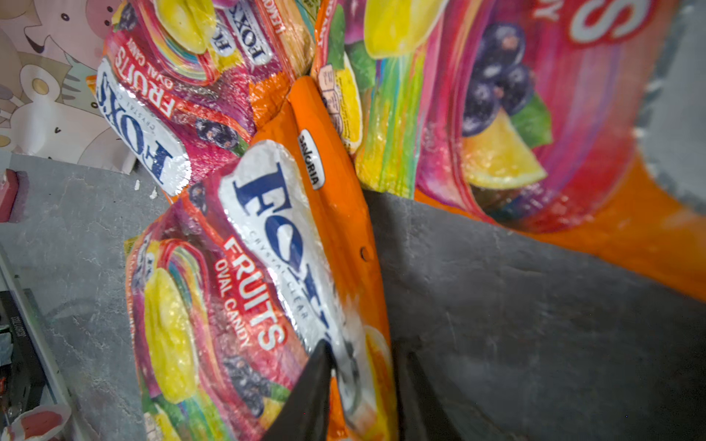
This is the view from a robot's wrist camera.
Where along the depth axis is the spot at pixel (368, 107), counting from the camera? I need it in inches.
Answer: 3.2 inches
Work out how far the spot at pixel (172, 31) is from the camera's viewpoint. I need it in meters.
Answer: 0.121 meters
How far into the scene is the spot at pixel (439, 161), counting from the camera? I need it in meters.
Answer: 0.068 meters
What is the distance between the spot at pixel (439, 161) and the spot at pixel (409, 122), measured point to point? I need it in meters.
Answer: 0.014 meters
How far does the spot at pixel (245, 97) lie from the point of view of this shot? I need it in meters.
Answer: 0.123 meters
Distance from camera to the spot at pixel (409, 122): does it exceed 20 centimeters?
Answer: no
